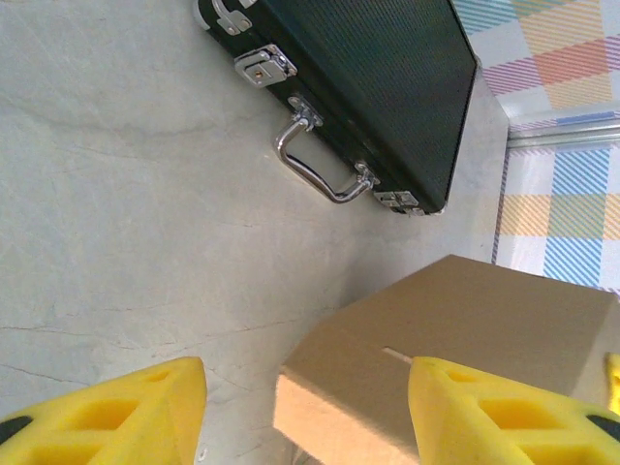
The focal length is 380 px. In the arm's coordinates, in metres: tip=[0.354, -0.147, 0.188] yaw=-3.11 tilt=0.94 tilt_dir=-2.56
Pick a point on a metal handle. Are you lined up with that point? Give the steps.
Metal handle: pixel (311, 174)
Spot straight below the gripper: (68, 298)
Offset right in the image: about 0.181 m
Offset up in the image: about 0.082 m
Image right, in the arm's axes = (cos(yaw), sin(yaw)) = (cos(-3.11), sin(-3.11)) = (-1.000, -0.032)
Image up, in the arm's axes = (-sin(yaw), cos(yaw)) = (0.032, -1.000)
Move = offset right * image right + offset up * image up = 0.181 * (-1.000, -0.032) + 0.082 * (0.032, -1.000) = (-0.178, -0.088) m
Target = tip + move = (0.354, -0.147) + (-0.178, -0.088) = (0.176, -0.235) m
Length of the move = sqrt((-0.178)^2 + (-0.088)^2) = 0.199 m
Lined up (within 0.02 m)? 0.199 >= 0.02, so no
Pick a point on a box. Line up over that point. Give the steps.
Box: pixel (446, 349)
Spot straight below the gripper: (68, 298)
Offset right in the image: about 0.170 m
Offset up in the image: about -0.041 m
Image right, in the arm's axes = (cos(yaw), sin(yaw)) = (cos(-3.11), sin(-3.11)) = (-1.000, -0.032)
Image up, in the arm's axes = (-sin(yaw), cos(yaw)) = (0.032, -1.000)
Move = offset right * image right + offset up * image up = 0.170 * (-1.000, -0.032) + (-0.041) * (0.032, -1.000) = (-0.171, 0.036) m
Target = tip + move = (0.354, -0.147) + (-0.171, 0.036) = (0.183, -0.111) m
Length of the move = sqrt((-0.171)^2 + 0.036^2) = 0.175 m
Lined up before the move (within 0.02 m)? 0.175 >= 0.02, so no
